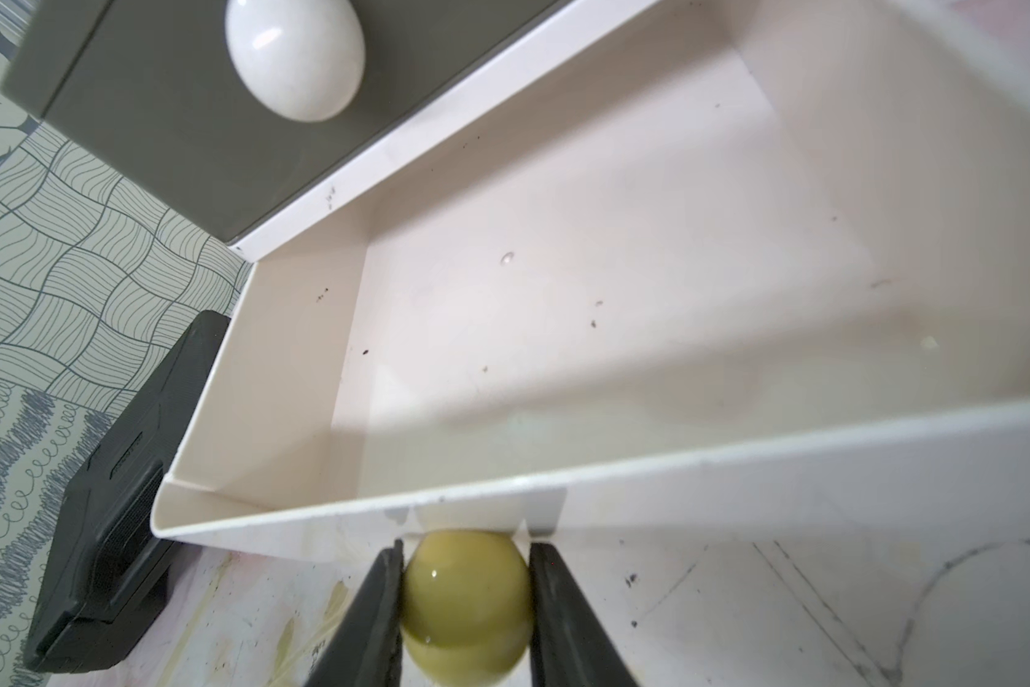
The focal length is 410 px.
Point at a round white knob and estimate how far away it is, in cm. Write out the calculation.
Position in the image: (293, 29)
Opposite edges: (227, 46), (364, 46)
Span in pixels = 364 - 227 = 137 px
Physical span ~ 2.9 cm
Depth = focal length * physical span / span in pixels = 410 * 2.9 / 137 = 8.7 cm
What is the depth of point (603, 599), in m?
0.165
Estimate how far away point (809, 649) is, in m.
0.128
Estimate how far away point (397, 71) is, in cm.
10.8
